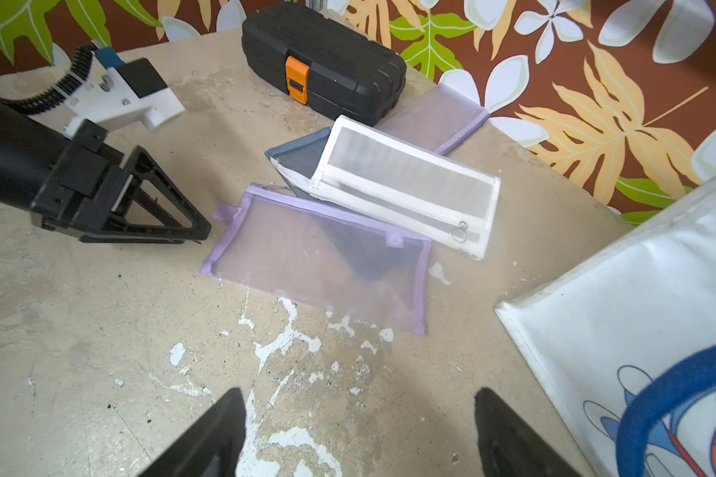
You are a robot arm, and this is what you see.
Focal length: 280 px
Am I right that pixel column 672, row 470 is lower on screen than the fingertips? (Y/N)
Y
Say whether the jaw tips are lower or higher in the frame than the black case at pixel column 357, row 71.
Lower
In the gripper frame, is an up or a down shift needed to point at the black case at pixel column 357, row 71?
Up
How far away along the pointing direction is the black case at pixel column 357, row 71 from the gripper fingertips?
Roughly 0.39 metres
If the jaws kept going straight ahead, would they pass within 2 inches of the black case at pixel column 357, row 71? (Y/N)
N
